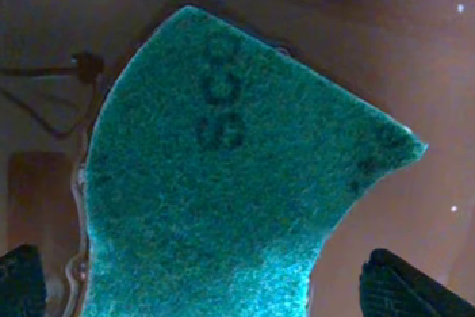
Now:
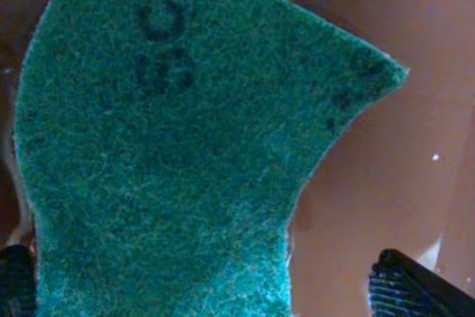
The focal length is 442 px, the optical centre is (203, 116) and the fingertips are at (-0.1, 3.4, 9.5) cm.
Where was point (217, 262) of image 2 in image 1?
[246, 299]
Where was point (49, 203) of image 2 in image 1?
[108, 233]
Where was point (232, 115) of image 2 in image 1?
[273, 172]
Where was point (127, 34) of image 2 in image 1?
[192, 98]
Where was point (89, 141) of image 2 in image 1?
[150, 184]
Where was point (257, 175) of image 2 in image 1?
[288, 225]
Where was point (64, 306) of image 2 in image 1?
out of view
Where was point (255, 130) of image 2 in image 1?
[290, 187]
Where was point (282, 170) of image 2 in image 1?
[309, 222]
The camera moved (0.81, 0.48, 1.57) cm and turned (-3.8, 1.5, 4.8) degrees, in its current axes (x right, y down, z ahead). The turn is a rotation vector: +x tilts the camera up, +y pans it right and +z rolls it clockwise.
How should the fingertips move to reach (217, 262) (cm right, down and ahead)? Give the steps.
Match in image 1: (246, 299)
Lens distortion: small
Corrected for the turn = (246, 299) rotated by (3.8, -1.5, -4.8) degrees = (247, 262)
Disparity in x = 247 - 217 = 30 px
Pixels from centre = 247 - 203 = 44 px
Depth = (focal length * move right - pixels from centre * move ahead) / disparity = (442 * 0.81 - 44 * 1.57) / 30 = (358.02 - 69.08) / 30 = 288.94 / 30 = 9.6 cm
Right of the camera = (x - centre x) * depth / focal length = (217 - 203) * 9.6 / 442 = 0.3 cm
Down from the camera = (y - centre y) * depth / focal length = (262 - 116) * 9.6 / 442 = 3.2 cm
Offset = (right, down, depth) - fingertips = (0.3, 3.2, 9.6) - (-0.1, 3.4, 9.5) = (0.4, -0.2, 0.1) cm
Between the fingers? yes
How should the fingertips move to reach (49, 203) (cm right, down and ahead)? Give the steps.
Match in image 1: (108, 233)
Lens distortion: small
Corrected for the turn = (108, 233) rotated by (3.8, -1.5, -4.8) degrees = (106, 211)
Disparity in x = 106 - 49 = 57 px
Pixels from centre = 106 - 203 = -97 px
Depth = (focal length * move right - pixels from centre * move ahead) / disparity = (442 * 0.81 - (-97) * 1.57) / 57 = (358.02 - (-152.29)) / 57 = 510.31 / 57 = 9.0 cm
Right of the camera = (x - centre x) * depth / focal length = (49 - 203) * 9.0 / 442 = -3.1 cm
Down from the camera = (y - centre y) * depth / focal length = (203 - 116) * 9.0 / 442 = 1.8 cm
Offset = (right, down, depth) - fingertips = (-3.1, 1.8, 9.0) - (-0.1, 3.4, 9.5) = (-3.0, -1.6, -0.5) cm
Between the fingers? maybe
